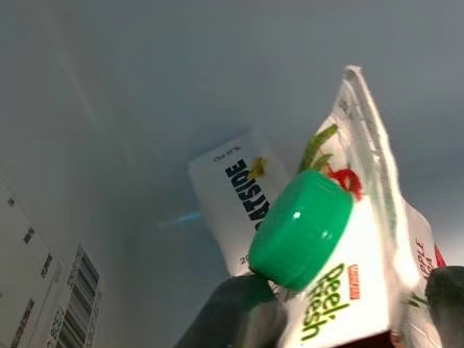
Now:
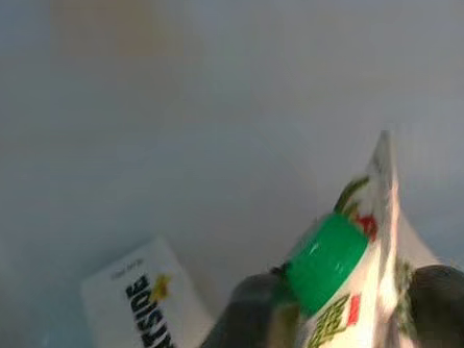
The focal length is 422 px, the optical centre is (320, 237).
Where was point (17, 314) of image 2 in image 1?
[136, 190]
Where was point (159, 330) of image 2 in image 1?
[258, 199]
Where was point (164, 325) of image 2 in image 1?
[262, 195]
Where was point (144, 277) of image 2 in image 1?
[242, 161]
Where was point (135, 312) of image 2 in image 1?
[235, 186]
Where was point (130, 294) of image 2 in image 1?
[230, 173]
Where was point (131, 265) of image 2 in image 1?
[230, 151]
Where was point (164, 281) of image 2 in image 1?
[261, 163]
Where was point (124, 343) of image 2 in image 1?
[231, 208]
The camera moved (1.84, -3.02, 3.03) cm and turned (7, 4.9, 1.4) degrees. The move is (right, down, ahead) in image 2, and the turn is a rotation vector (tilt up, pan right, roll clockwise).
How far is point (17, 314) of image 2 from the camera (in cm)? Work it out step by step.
In image 1: (136, 190)
Lens distortion: small
With the camera's turn undone = (136, 190) rotated by (-7, -4.9, -1.4) degrees = (92, 246)
Disparity in x = 92 - 17 = 75 px
Pixels from centre = 92 - 320 = -228 px
Depth = (focal length · move right - pixels from centre · move ahead) / disparity = (422 · 1.84 - (-228) · 3.03) / 75 = (776.48 - (-690.84)) / 75 = 1467.32 / 75 = 19.6 cm
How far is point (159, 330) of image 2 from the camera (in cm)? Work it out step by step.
In image 1: (258, 199)
Lens distortion: small
With the camera's turn undone = (258, 199) rotated by (-7, -4.9, -1.4) degrees = (221, 252)
Disparity in y = 252 - 330 = -78 px
Pixels from centre = 252 - 237 = 15 px
Depth = (focal length · move down - pixels from centre · move ahead) / disparity = (422 · (-3.02) - 15 · 3.03) / (-78) = (-1274.44 - 45.45) / (-78) = -1319.89 / (-78) = 16.9 cm
